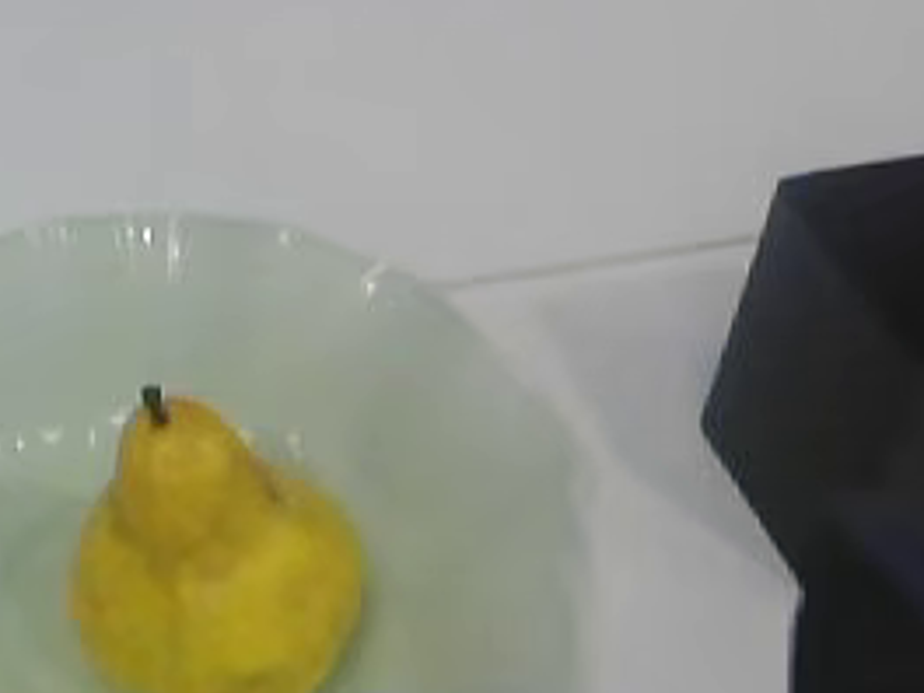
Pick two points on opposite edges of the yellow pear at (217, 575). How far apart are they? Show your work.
True span ≈ 7.1 cm
Opposite edges: (91, 513), (345, 639)
Apparent span = √((345 - 91)² + (639 - 513)²) = 284 px
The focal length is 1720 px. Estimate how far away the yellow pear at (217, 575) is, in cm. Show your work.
Distance = focal length · true span / apparent span = 1720 · 7.1 / 284 = 43.0 cm
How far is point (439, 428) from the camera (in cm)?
48.7
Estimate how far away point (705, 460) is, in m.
0.529
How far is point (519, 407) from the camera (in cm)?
47.2
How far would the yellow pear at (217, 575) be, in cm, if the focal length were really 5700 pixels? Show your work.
Distance = focal length · true span / apparent span = 5700 · 7.1 / 284 = 142.5 cm
